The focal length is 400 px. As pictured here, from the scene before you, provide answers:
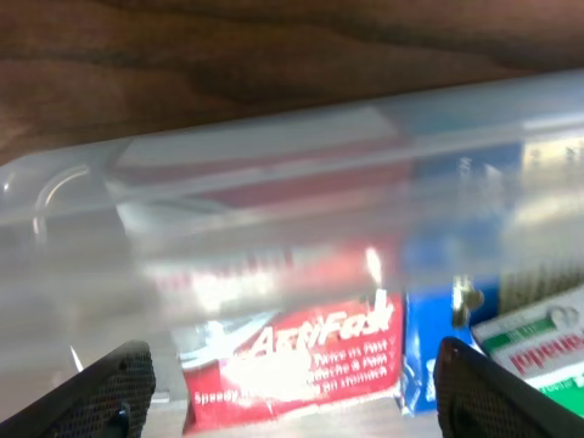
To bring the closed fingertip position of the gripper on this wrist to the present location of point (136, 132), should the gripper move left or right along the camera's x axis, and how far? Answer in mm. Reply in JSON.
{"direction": "left", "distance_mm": 43}

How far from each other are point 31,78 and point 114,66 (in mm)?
23

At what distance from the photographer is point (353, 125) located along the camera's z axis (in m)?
0.12

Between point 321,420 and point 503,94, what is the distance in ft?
0.49

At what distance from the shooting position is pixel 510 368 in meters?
0.11

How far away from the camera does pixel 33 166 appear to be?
0.372 ft

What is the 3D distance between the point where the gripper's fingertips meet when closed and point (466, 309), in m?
0.06

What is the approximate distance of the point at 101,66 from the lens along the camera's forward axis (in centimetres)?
10.7

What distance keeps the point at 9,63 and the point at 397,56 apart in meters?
0.11

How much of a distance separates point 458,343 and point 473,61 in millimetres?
85

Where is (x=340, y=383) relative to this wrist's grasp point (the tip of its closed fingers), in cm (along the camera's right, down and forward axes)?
(1.7, 1.5, 2.2)

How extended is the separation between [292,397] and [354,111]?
0.09 metres

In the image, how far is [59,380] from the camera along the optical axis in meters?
0.15

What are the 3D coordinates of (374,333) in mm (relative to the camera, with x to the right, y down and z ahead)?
(23, 33, 113)

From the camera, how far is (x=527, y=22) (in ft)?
0.39

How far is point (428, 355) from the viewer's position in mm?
127

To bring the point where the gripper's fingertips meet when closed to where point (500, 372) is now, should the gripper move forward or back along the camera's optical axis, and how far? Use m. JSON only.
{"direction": "back", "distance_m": 0.021}

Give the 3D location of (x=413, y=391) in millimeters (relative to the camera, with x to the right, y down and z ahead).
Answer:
(41, 59, 134)

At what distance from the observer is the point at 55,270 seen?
128 mm

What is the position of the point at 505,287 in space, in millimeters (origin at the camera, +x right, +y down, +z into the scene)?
(65, 21, 121)

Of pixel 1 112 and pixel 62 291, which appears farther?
pixel 62 291

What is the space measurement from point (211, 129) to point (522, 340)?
0.11m

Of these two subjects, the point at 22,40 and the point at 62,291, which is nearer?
the point at 22,40

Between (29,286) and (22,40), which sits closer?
(22,40)

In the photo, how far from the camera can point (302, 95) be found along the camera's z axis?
0.387 ft
